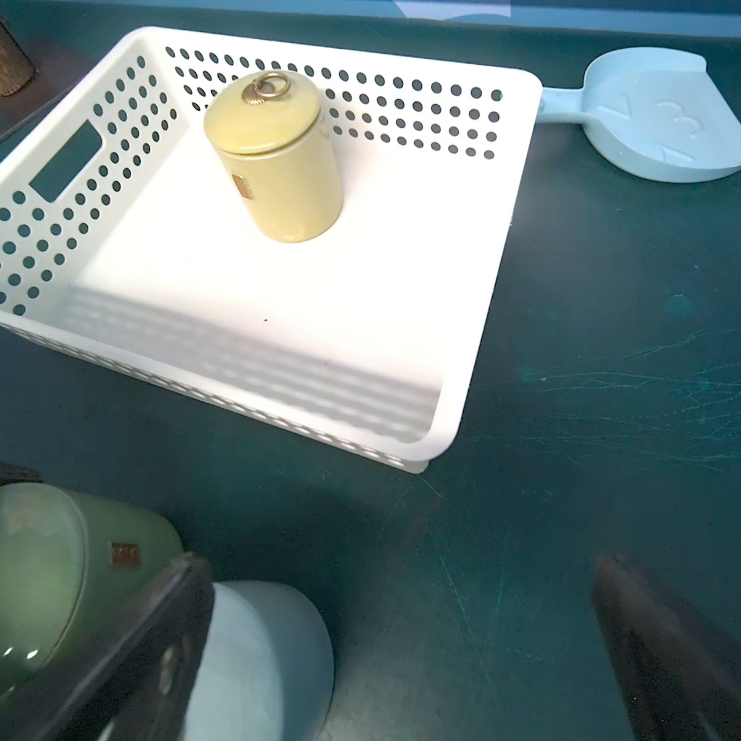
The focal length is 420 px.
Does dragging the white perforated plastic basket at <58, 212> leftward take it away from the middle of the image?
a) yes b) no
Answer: a
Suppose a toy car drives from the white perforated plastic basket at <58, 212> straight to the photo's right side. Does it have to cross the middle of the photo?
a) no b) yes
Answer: b
